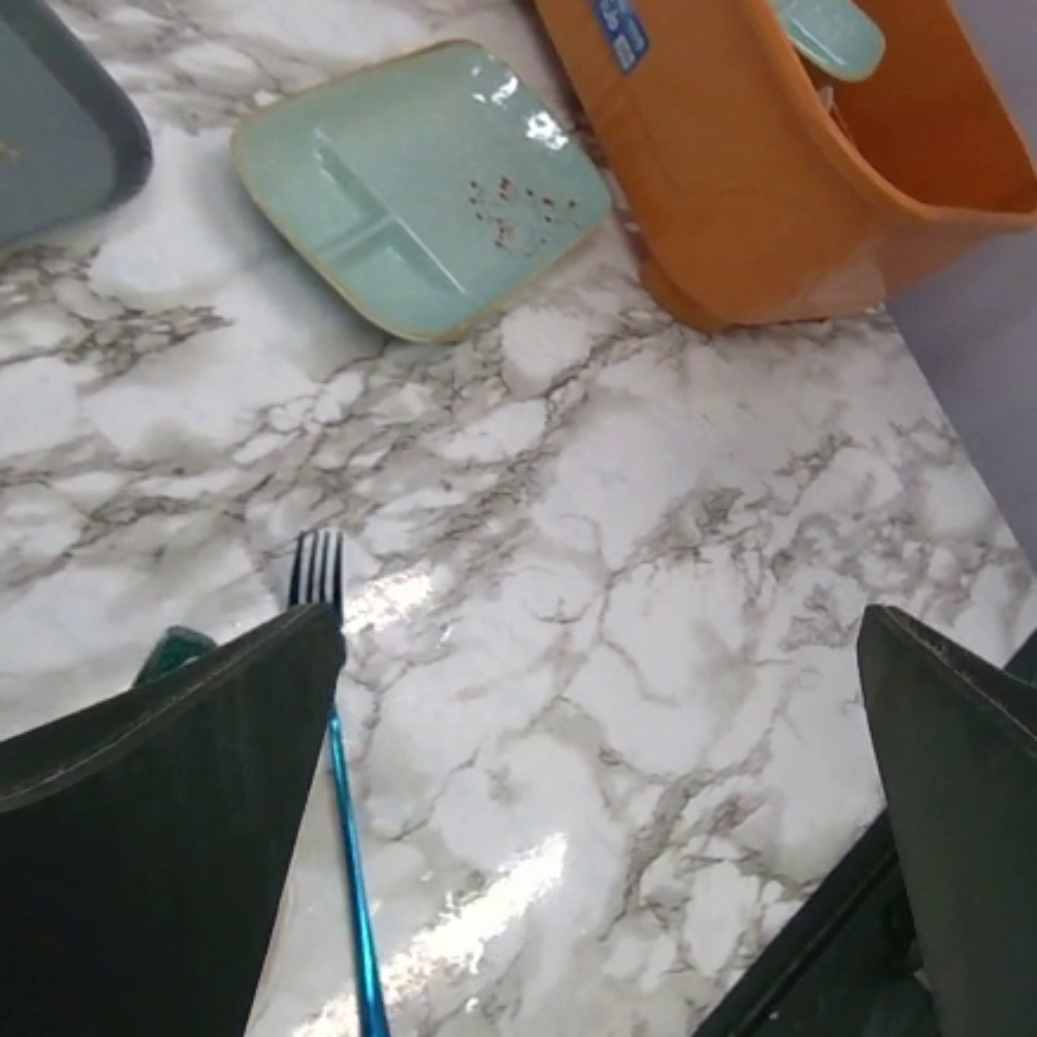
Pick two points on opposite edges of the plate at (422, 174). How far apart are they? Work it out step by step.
Physical size ≈ 13.6 cm
Opposite edges: (343, 78), (509, 291)
Apparent size = √((509 − 343)² + (291 − 78)²) = 270 px
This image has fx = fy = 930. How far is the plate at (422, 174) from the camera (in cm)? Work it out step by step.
Distance = focal length × physical size ÷ apparent size = 930 × 13.6 ÷ 270 = 46.8 cm
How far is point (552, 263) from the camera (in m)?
0.551
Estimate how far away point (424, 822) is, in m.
0.375
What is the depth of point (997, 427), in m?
0.804
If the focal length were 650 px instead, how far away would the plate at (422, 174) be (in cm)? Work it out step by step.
Distance = focal length × physical size ÷ apparent size = 650 × 13.6 ÷ 270 = 32.7 cm
